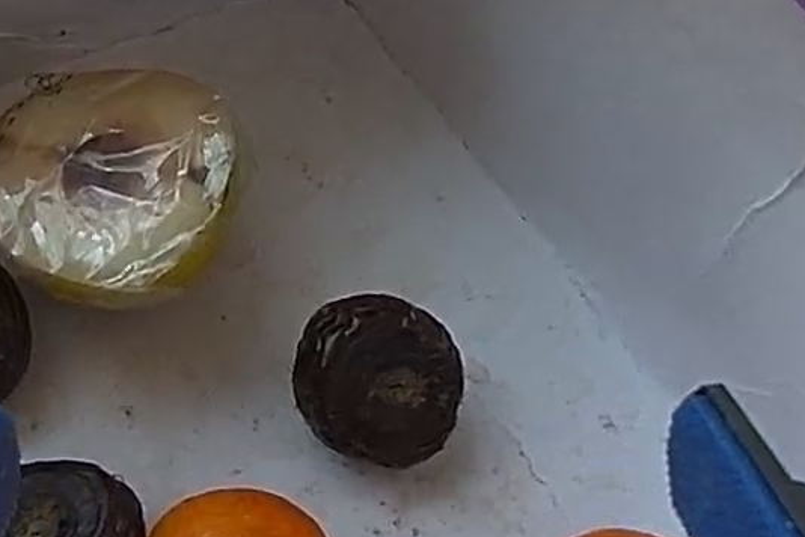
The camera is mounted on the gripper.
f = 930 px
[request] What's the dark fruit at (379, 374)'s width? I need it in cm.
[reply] 3.8 cm
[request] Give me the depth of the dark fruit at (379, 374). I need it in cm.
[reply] 19.6 cm
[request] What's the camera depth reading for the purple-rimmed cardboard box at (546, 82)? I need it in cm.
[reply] 23.6 cm
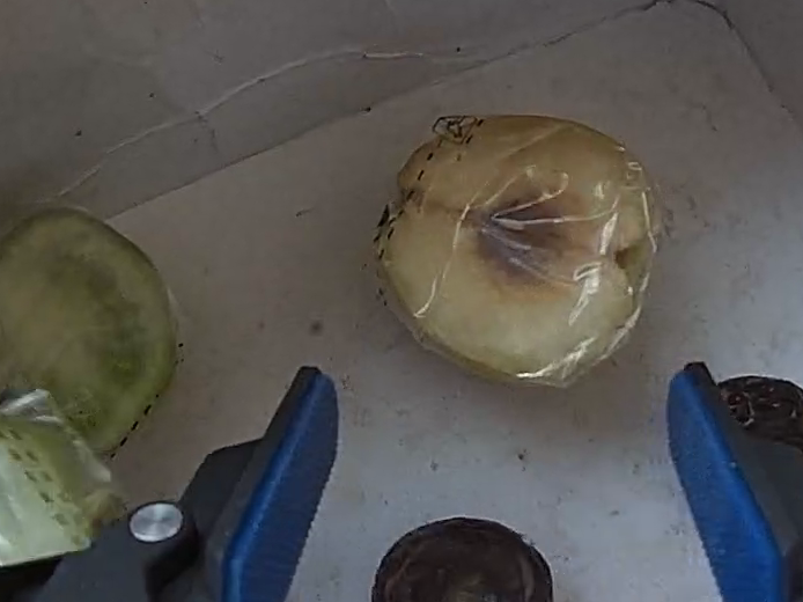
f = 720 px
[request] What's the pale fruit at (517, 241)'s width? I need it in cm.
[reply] 6.0 cm
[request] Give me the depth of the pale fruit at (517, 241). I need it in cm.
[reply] 15.6 cm
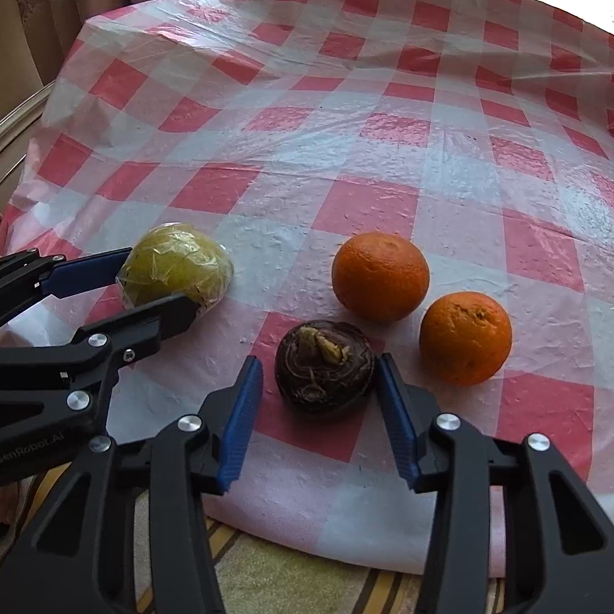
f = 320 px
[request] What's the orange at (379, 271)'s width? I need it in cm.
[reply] 4.0 cm
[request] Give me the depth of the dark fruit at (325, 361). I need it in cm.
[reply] 10.8 cm
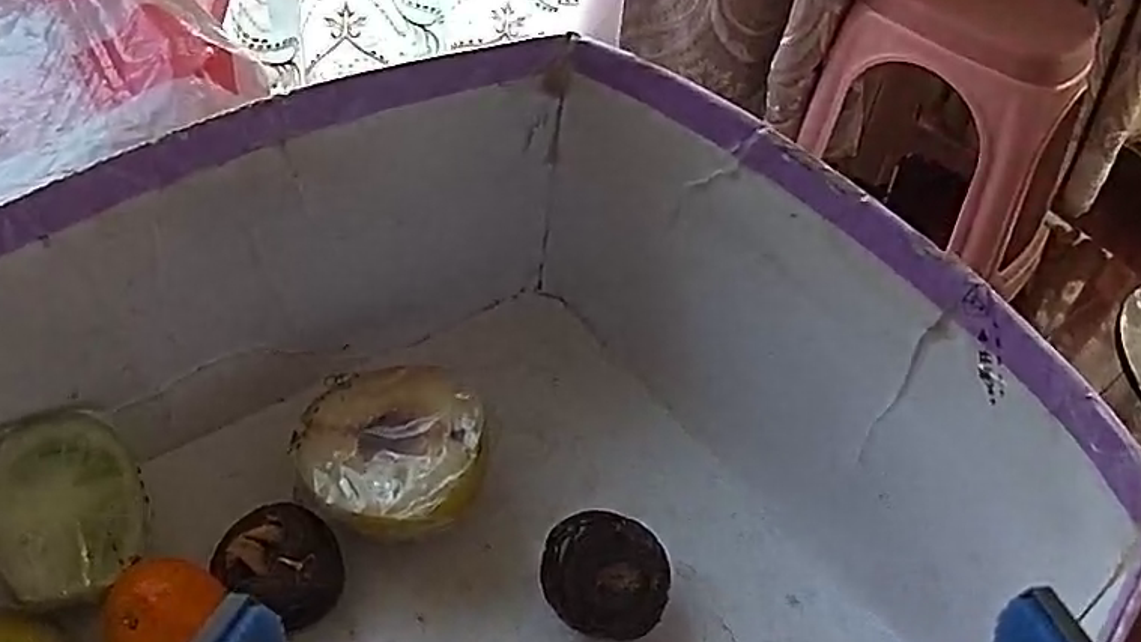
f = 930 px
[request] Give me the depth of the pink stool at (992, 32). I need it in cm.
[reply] 94.1 cm
